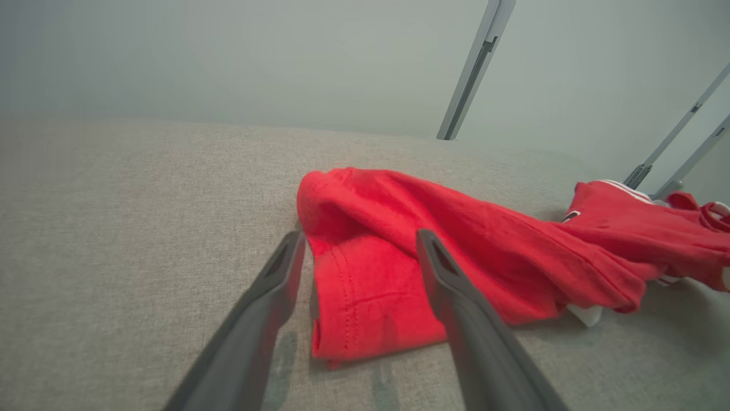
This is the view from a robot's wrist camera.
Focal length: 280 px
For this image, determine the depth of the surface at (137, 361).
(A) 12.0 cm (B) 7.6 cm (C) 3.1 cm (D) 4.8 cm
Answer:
A
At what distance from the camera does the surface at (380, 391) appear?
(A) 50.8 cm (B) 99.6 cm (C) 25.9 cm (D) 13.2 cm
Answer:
D
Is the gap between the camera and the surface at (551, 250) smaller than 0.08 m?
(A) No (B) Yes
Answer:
A
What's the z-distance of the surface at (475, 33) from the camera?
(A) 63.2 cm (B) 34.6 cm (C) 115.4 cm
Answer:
A
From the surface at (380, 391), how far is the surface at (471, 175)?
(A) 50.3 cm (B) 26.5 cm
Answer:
B
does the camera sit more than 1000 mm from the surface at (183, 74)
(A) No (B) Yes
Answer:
A
